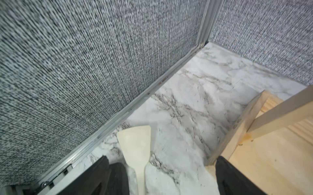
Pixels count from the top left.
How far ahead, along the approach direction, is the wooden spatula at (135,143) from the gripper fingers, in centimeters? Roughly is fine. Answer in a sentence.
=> The forward distance from the fingertips along the gripper's axis to the wooden spatula at (135,143) is 10 cm.
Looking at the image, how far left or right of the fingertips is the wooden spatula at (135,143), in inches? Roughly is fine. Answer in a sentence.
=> Measured left/right from the fingertips, the wooden spatula at (135,143) sits 2 in to the left.
